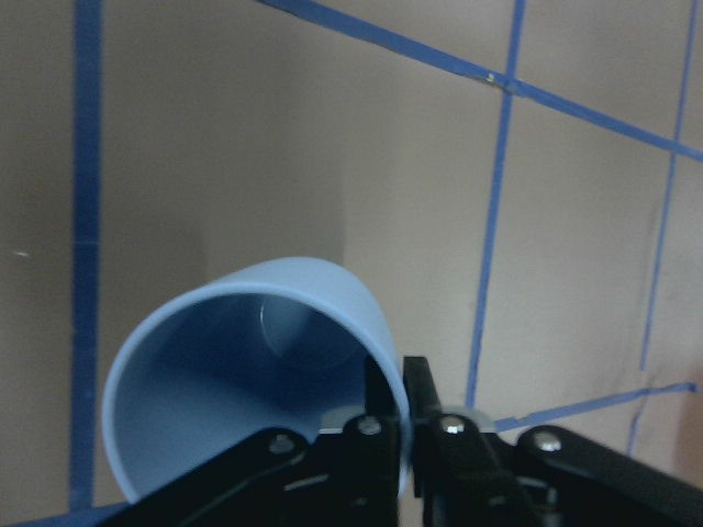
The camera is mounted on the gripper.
Can you tell me whether the spot at [428, 322] or the spot at [131, 405] is closer to the camera?
[A] the spot at [428, 322]
[B] the spot at [131, 405]
[B] the spot at [131, 405]

